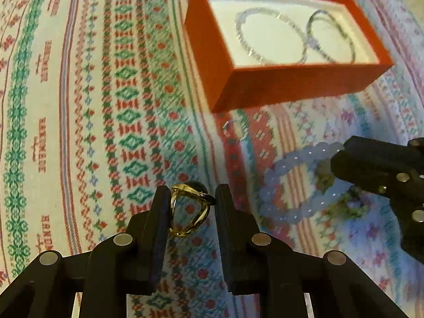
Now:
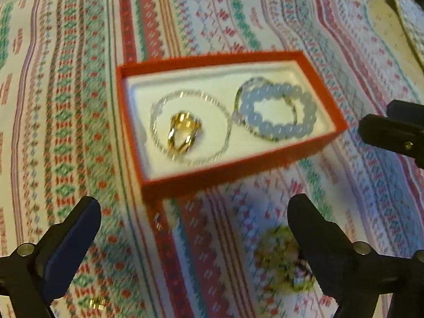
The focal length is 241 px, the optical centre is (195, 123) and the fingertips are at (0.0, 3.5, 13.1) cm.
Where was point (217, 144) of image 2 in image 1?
[296, 56]
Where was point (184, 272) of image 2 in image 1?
[249, 188]
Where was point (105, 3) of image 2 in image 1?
out of view
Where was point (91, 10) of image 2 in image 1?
out of view
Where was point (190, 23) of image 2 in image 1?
out of view
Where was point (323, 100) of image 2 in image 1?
[369, 40]
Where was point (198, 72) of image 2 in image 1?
out of view
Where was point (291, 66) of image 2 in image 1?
[341, 8]
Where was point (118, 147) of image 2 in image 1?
[182, 57]
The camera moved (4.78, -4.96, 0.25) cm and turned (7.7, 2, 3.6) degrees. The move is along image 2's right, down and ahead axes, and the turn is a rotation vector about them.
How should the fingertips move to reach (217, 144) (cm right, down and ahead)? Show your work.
In image 1: (296, 56)
Lens distortion: too large to triangulate
Estimated depth ≈ 17.9 cm
Right of the camera = (x − centre x) × depth ÷ focal length = (217 − 195) × 17.9 ÷ 241 = 1.6 cm
Down from the camera = (y − centre y) × depth ÷ focal length = (144 − 123) × 17.9 ÷ 241 = 1.6 cm
From the fingertips = (right, down, depth) − fingertips = (1.6, 1.6, 17.9) − (0.0, 3.5, 13.1) = (1.6, -1.9, 4.8) cm
Between the fingers? no
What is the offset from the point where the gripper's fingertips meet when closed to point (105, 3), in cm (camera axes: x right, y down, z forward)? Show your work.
In image 1: out of view, so can't triangulate
Estimated depth ≈ 25.9 cm
Right of the camera ≈ -11.2 cm
Down from the camera ≈ -15.0 cm
From the fingertips = (right, down, depth) − fingertips = (-11.2, -15.0, 25.9) − (0.0, 3.5, 13.1) = (-11.2, -18.5, 12.8) cm
Between the fingers? no
